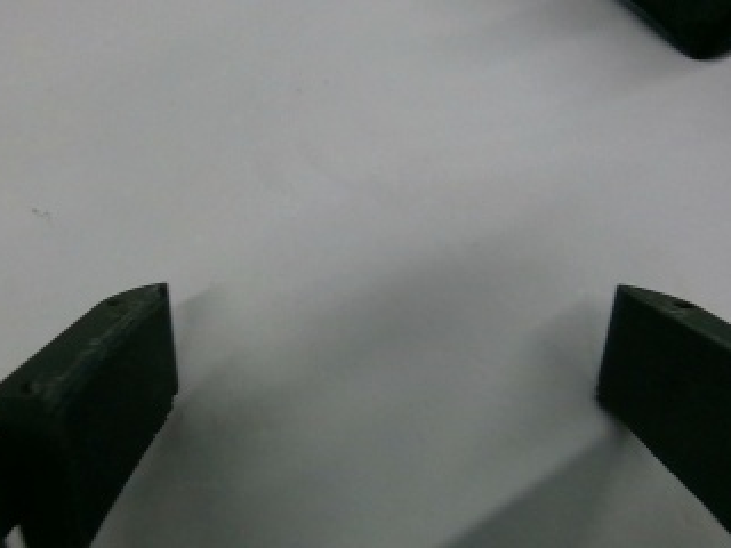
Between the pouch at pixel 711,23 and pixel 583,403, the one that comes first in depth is pixel 583,403.
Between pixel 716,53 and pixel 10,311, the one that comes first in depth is pixel 10,311.
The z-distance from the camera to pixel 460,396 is 11 cm.
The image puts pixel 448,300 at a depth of 12 cm.
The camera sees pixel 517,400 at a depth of 11 cm.
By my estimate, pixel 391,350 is 11 cm from the camera.
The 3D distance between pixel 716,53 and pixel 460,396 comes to 12 cm.
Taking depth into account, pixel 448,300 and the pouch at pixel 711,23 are 11 cm apart.
